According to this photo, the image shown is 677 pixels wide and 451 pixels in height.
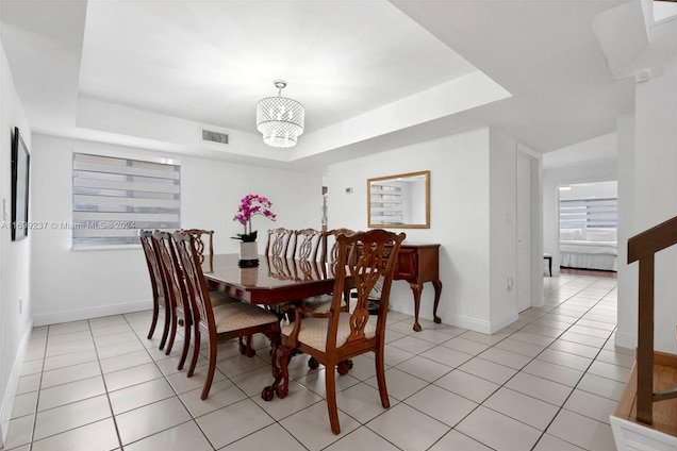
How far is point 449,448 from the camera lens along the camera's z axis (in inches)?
61.7

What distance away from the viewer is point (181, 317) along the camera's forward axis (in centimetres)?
249

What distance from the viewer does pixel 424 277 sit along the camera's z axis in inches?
136

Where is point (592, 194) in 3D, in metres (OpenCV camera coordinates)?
(7.19, -0.89, 8.92)

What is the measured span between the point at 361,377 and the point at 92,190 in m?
3.92

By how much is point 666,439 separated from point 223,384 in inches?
89.2

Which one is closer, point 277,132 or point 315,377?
point 315,377

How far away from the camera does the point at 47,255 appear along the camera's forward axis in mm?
3617

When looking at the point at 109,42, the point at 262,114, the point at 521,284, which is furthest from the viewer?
the point at 521,284

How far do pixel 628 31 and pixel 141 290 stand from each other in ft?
17.4

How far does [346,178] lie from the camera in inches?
195

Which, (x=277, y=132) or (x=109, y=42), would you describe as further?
(x=277, y=132)

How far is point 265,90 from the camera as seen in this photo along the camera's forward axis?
3.16m

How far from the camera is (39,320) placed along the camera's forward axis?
3.51 m

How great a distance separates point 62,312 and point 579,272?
369 inches

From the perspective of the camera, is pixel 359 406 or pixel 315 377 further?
pixel 315 377

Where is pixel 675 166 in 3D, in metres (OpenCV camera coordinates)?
(2.23, -0.39, 2.08)

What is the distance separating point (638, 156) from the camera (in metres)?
2.24

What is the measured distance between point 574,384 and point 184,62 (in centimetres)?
382

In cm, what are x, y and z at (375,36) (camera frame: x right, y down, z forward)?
(26, -133, 222)

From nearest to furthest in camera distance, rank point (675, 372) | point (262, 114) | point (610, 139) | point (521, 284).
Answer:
point (675, 372), point (262, 114), point (521, 284), point (610, 139)

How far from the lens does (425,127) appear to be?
3.30 m

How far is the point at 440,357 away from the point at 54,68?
11.6ft
